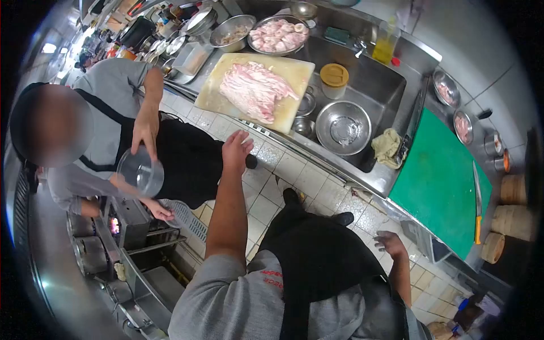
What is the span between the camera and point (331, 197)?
1303 millimetres

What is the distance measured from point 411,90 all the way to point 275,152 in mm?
1128

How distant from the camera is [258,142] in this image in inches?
58.51

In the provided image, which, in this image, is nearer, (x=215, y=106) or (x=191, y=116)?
(x=215, y=106)

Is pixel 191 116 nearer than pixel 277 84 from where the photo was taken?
No

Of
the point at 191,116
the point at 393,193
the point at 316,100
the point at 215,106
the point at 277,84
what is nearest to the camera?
the point at 393,193

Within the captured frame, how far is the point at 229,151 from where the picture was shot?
1.572 ft

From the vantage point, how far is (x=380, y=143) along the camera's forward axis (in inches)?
19.38

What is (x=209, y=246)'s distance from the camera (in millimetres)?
346

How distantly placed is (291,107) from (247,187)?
1.036m

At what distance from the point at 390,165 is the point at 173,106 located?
2.218 m

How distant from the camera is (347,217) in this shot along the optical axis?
125.0cm

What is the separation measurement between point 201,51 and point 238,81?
35.5cm

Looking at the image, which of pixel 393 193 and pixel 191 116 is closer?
pixel 393 193

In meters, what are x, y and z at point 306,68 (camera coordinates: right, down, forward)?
(0.133, -0.389, 0.576)

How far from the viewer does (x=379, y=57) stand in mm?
502

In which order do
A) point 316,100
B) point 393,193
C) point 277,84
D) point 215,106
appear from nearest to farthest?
point 393,193
point 277,84
point 215,106
point 316,100

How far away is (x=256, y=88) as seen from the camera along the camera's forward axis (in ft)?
1.903

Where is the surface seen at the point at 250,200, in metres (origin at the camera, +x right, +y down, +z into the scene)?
(-0.184, 0.251, 1.469)

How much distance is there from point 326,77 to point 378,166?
493 millimetres

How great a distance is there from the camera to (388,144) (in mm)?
466

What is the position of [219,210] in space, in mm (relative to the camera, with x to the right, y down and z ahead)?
(-124, 94, 389)

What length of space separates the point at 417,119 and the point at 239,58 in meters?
0.776
